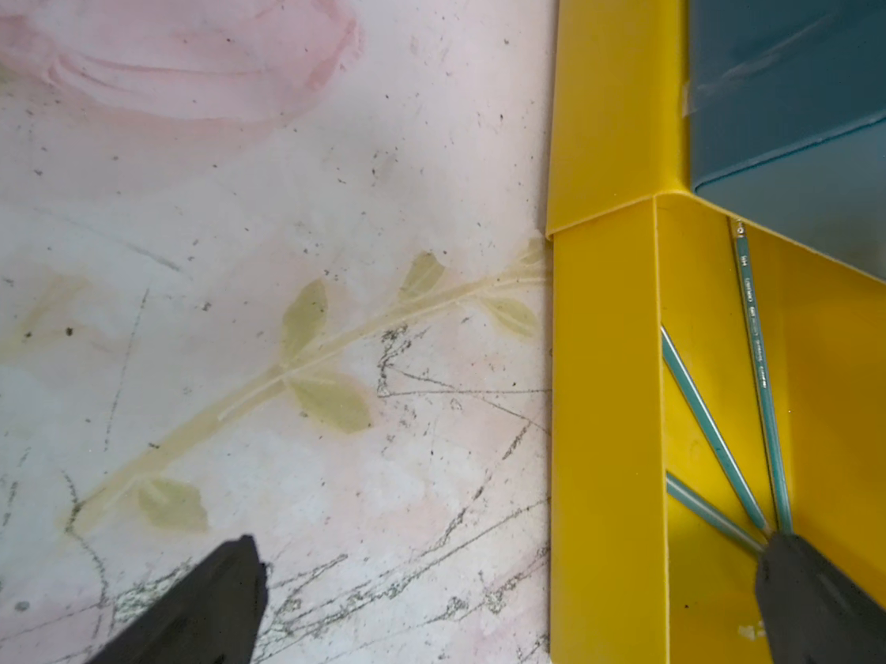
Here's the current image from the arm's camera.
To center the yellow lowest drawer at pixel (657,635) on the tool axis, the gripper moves 4.5 cm to the right and 8.1 cm down.
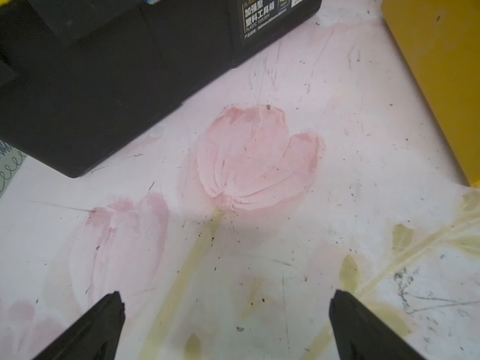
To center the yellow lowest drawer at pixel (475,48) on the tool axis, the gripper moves 16.3 cm to the right and 9.4 cm up.
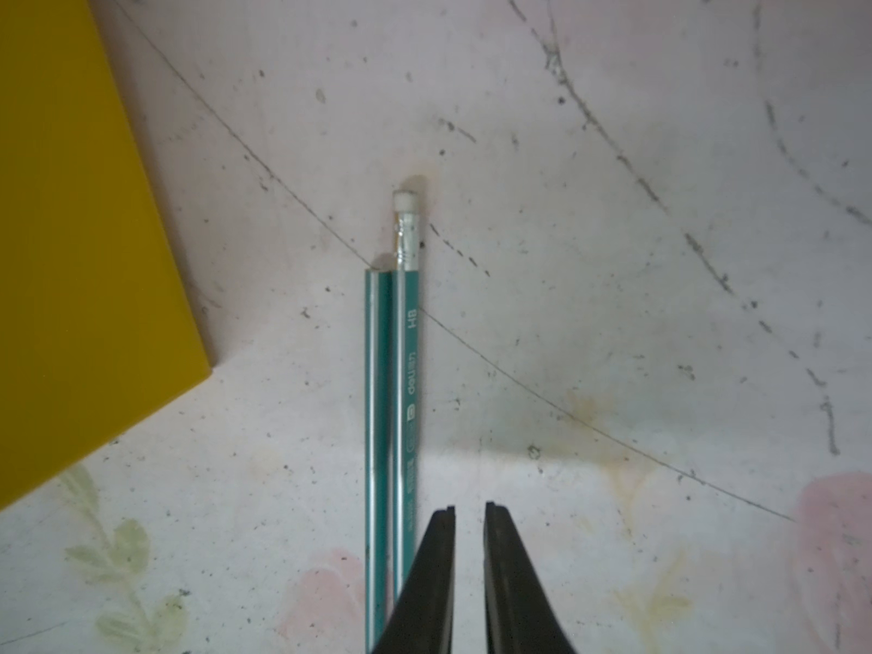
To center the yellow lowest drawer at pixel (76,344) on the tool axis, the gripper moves 8.4 cm to the left and 4.9 cm up.
